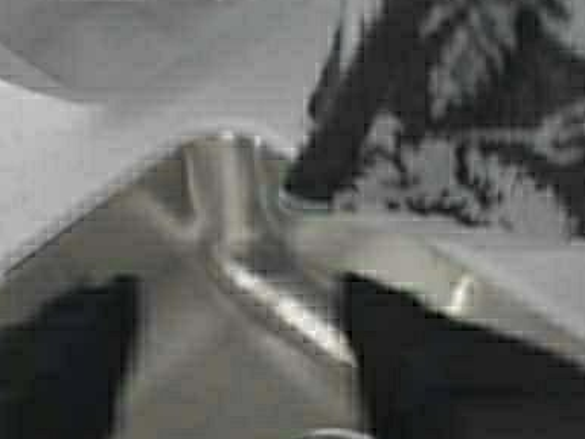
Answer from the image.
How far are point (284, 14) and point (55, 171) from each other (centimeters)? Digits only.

15.0

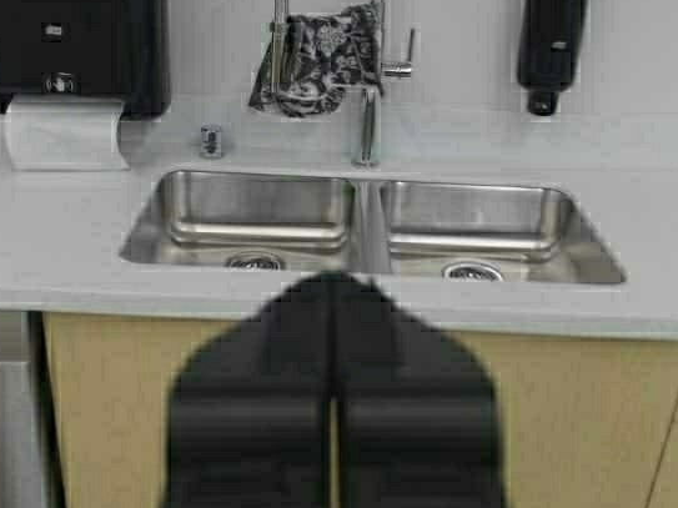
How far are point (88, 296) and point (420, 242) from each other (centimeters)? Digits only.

62.3

